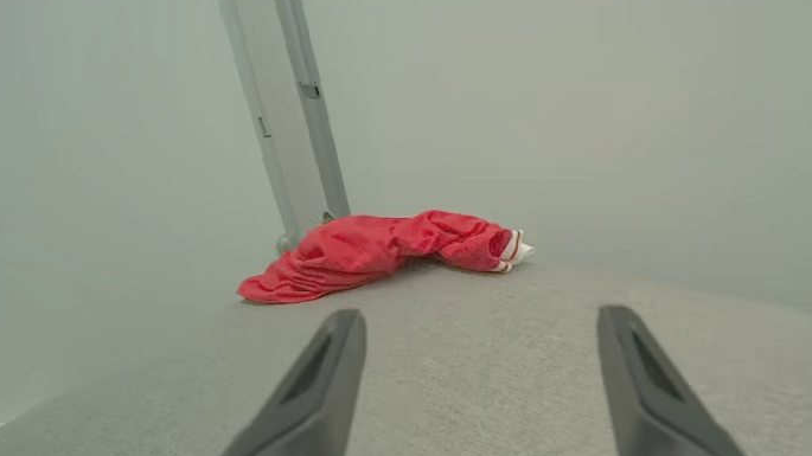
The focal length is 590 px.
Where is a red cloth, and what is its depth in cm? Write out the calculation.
Location: (352, 249)
Endpoints: (268, 268), (510, 229)
Span in the image = sqrt((510 - 268)^2 + (268 - 229)^2) = 245 px
Real span ≈ 24.3 cm
Depth = focal length * real span / span in the image = 590 * 24.3 / 245 = 58.5 cm
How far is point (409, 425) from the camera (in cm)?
35.0
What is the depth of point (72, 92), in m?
0.788
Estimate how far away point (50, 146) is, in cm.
77.8
